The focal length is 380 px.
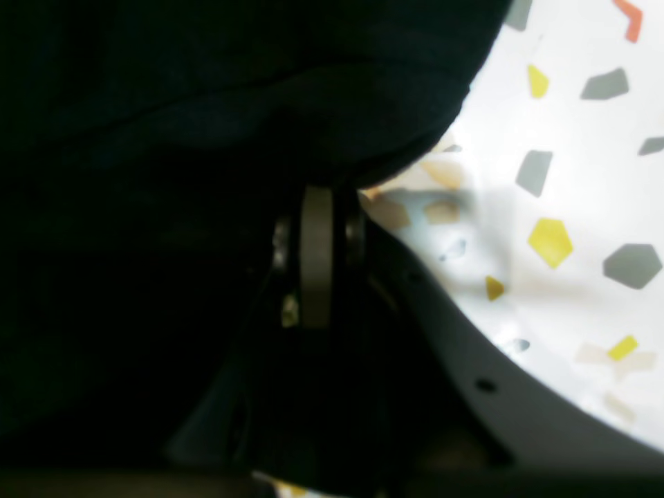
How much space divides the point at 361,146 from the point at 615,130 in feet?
0.21

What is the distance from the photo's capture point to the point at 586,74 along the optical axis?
3.64 inches

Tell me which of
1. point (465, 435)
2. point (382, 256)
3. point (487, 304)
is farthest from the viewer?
point (487, 304)

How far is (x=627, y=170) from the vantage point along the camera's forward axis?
0.10m

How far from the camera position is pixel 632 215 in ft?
0.33

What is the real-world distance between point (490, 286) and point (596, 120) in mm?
50

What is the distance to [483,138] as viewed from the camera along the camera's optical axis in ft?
0.33

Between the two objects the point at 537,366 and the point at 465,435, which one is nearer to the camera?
the point at 465,435

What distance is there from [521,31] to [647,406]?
11.7 centimetres

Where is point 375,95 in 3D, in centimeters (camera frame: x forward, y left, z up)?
(9.7, -1.1, 4.0)

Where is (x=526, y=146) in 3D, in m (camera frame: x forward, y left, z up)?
(0.100, -0.051, 0.027)

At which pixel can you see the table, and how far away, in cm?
(611, 208), 10.0 cm

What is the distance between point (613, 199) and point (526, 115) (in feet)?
0.11

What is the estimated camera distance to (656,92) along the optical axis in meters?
0.09

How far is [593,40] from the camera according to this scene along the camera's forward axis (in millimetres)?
90

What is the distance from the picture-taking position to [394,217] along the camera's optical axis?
10.7 cm

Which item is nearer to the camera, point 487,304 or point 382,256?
point 382,256

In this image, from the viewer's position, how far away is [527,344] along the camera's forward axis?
0.12 meters
